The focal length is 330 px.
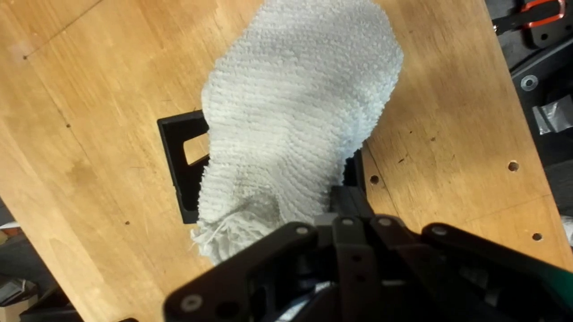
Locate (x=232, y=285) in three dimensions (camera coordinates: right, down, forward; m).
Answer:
(-0.015, 0.034, 0.091)

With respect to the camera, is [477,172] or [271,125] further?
[477,172]

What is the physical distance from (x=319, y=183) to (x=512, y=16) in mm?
367

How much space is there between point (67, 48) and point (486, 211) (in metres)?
0.486

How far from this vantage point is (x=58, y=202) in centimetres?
42.3

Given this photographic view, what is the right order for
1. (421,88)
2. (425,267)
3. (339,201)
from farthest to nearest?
(421,88)
(339,201)
(425,267)

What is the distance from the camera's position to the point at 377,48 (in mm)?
177

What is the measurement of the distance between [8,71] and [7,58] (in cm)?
1.5

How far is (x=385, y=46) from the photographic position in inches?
7.03

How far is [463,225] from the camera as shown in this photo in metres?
0.348

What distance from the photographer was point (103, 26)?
1.159 feet

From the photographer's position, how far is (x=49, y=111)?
0.390 m

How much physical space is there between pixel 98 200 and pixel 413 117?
383 millimetres

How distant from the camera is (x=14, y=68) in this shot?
0.383 m

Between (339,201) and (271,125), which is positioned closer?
(339,201)

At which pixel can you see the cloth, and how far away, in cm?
(291, 98), 17.6 cm

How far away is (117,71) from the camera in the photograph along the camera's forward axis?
364 mm

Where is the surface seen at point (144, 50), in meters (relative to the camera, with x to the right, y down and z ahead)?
(-0.154, -0.121, 0.353)
